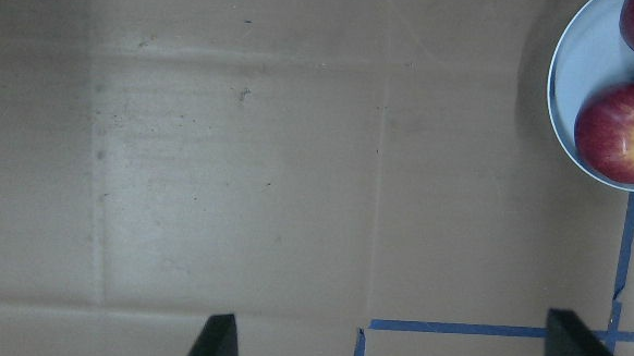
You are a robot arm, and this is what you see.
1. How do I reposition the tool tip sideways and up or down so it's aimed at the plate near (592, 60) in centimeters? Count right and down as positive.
[19.0, -9.9]
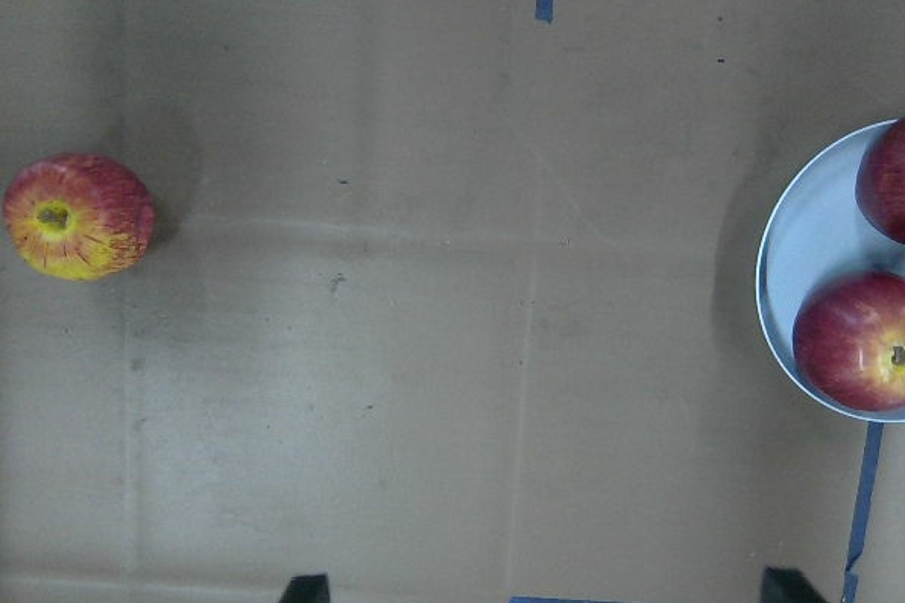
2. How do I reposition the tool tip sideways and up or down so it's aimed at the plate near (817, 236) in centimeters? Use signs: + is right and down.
[18.7, -9.0]
